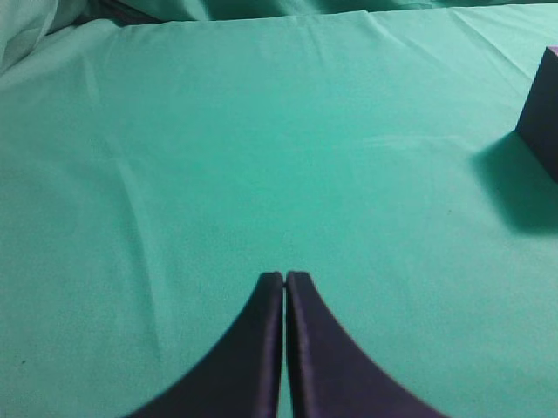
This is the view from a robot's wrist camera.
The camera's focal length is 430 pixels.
(1) Estimate the camera's range to the cube located at (x=542, y=112). (in cm) Roughly is fine.
Solution: 35 cm
(2) How far away from the viewer does the point at (x=8, y=330) sit, in cm? Roughly is fine.
Solution: 27 cm
(3) How far is the point at (x=357, y=42) from me, looking through this camera, in cm? Roughly is fine.
Solution: 54 cm
(4) What depth would a depth sensor at the camera report for the point at (x=426, y=207), in cm? Roughly is fine.
Solution: 33 cm
(5) Next, the distance between the cube located at (x=542, y=112) and the point at (x=296, y=258). (in cm) Roughly is fine.
Solution: 24 cm
(6) Measure how far the point at (x=402, y=133) and the point at (x=8, y=330) are from each other. (in cm) Roughly is fine.
Solution: 34 cm
(7) Distance of the point at (x=296, y=258) from the lens, in cm? Roughly is fine.
Solution: 30 cm
(8) Is the point at (x=402, y=133) further away from the camera than the point at (x=392, y=189)? Yes or no?
Solution: Yes
